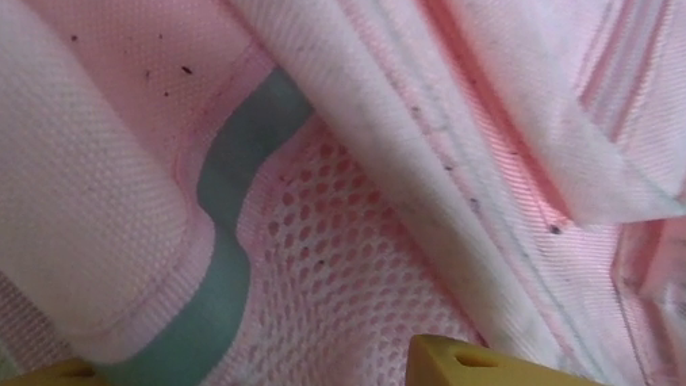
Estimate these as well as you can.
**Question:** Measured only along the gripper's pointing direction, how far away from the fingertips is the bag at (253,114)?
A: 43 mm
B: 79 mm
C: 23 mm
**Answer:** C

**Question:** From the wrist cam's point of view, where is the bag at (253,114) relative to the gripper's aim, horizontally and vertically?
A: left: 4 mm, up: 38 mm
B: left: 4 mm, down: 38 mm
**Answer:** A

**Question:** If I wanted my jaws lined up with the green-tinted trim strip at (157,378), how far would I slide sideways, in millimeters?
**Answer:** left: 16 mm

